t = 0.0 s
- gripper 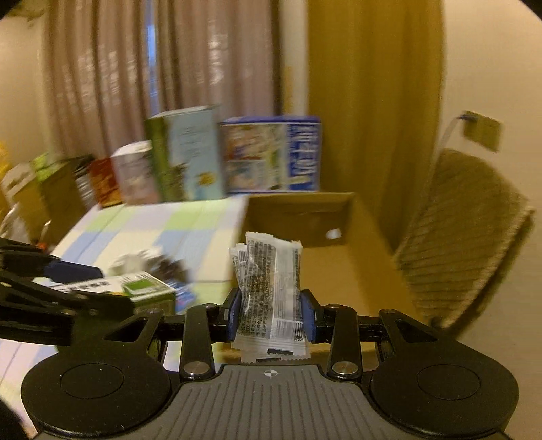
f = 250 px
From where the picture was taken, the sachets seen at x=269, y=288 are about 136 mm away.
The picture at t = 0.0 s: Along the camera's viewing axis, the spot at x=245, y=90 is 1402 mm out.
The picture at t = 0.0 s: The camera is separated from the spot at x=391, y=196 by 887 mm.
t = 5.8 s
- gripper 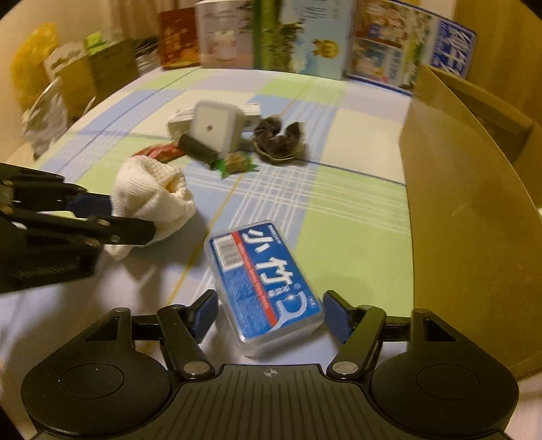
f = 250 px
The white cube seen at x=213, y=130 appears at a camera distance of 267 mm.
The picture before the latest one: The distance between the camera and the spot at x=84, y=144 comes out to 1475 mm.
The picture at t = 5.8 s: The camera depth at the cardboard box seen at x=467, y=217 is 117 mm.
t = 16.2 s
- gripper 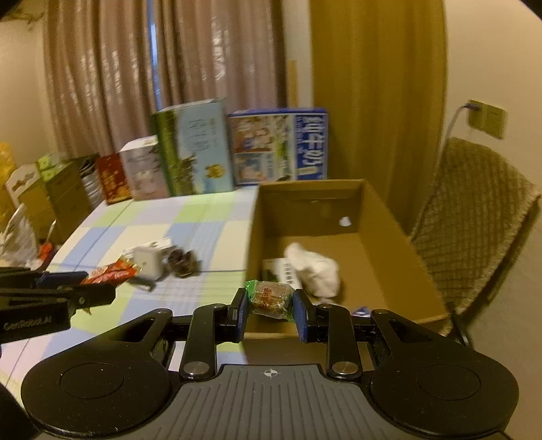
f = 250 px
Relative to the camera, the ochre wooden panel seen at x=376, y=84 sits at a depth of 661 mm.
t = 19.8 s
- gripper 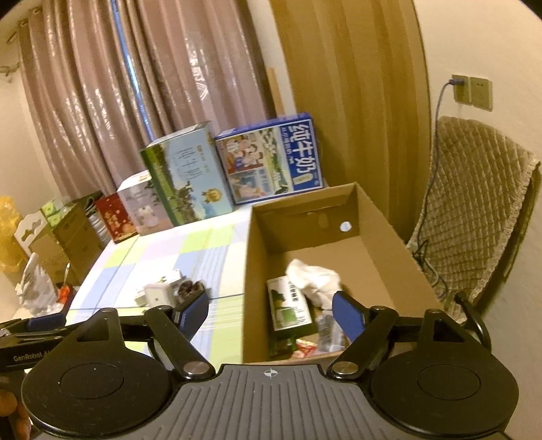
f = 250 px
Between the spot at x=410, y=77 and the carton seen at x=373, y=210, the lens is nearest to the carton seen at x=373, y=210.
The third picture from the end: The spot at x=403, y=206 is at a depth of 242 mm.
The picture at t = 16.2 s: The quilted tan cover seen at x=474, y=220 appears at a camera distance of 553 mm.
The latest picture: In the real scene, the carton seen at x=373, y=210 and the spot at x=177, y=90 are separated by 1467 mm, point to point.
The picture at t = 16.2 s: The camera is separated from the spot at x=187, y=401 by 45 mm.
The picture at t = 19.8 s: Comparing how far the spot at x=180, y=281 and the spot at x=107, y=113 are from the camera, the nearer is the spot at x=180, y=281.
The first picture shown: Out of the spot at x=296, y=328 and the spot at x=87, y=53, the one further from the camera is the spot at x=87, y=53.
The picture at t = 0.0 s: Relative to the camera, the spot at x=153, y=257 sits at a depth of 501 mm.
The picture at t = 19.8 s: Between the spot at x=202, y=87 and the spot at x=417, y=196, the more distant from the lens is the spot at x=202, y=87.
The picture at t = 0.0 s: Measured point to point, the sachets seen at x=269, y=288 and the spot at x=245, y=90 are 1571 mm apart.
